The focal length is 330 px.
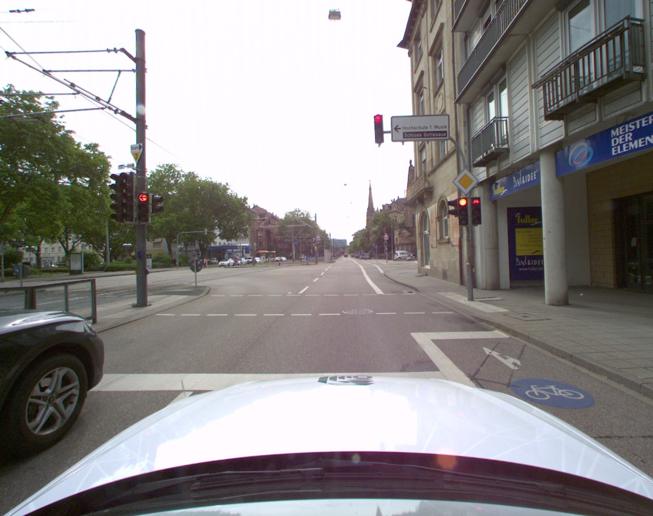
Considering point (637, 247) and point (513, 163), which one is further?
point (637, 247)

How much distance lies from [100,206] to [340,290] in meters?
38.5

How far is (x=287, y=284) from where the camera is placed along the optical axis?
1689 centimetres

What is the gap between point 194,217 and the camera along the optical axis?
255ft

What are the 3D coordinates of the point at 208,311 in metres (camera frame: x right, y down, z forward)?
(-3.06, 1.37, 8.87)

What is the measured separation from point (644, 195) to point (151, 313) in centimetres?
1500

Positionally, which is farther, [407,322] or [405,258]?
[405,258]

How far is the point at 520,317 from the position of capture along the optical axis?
6751 mm

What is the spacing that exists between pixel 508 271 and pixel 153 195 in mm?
11991

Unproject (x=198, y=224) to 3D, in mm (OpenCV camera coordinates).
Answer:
(-25827, -6751, 68486)

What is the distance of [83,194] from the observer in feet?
114

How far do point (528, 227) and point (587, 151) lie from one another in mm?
5347

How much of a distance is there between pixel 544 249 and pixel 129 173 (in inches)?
439

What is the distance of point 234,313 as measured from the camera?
27.9 feet

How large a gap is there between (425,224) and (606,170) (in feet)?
34.3

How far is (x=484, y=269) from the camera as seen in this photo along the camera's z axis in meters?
12.0

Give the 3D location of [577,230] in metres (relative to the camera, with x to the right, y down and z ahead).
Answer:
(9.16, -0.99, 11.73)

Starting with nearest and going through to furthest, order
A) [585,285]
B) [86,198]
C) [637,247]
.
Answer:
[637,247] < [585,285] < [86,198]

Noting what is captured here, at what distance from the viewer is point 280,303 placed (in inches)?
398

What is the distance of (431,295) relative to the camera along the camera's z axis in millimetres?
11299

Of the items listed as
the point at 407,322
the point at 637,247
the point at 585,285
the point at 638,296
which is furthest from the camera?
the point at 585,285

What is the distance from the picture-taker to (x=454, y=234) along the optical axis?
1412cm

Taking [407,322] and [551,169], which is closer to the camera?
[407,322]
